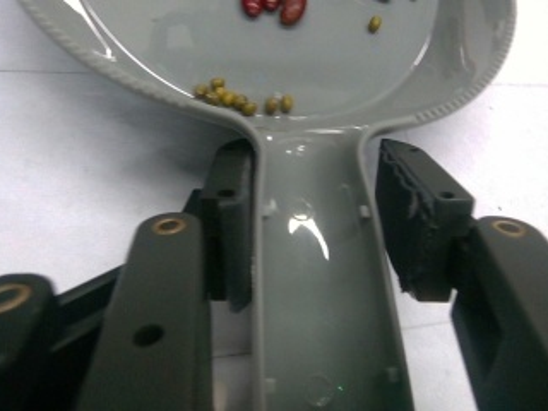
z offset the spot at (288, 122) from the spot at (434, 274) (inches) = 1.3
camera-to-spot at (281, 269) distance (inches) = 3.3
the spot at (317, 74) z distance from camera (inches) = 4.9
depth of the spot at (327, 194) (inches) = 3.6
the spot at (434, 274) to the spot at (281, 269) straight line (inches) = 1.3
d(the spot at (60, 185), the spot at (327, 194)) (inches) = 3.0
